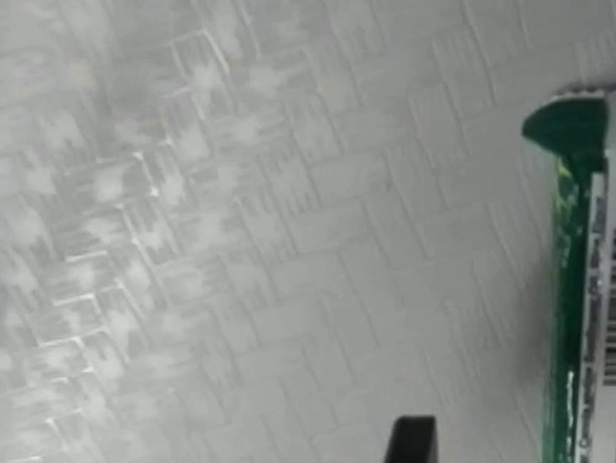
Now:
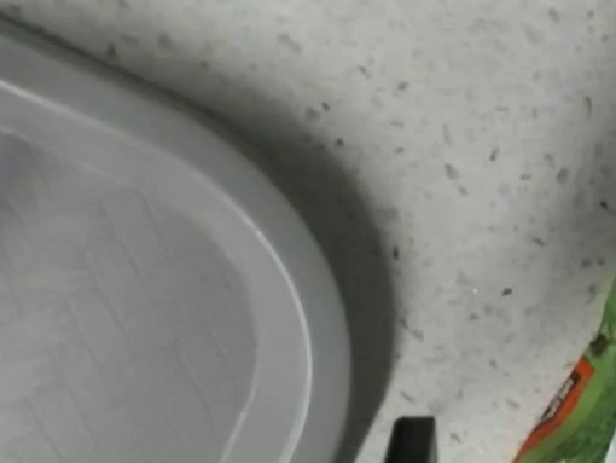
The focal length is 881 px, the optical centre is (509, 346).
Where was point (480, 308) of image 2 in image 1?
out of view
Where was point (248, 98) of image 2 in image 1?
out of view
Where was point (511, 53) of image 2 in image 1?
out of view
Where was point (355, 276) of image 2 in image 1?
out of view
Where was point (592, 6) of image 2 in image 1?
out of view
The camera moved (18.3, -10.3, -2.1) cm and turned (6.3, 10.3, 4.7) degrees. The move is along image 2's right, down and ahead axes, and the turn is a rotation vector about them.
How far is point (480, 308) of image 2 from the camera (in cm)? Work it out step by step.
Match in image 1: out of view, so can't triangulate
Depth by eye ≈ 20.3 cm
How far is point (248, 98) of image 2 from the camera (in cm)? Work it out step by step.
Match in image 1: out of view, so can't triangulate
Depth by eye ≈ 18.1 cm
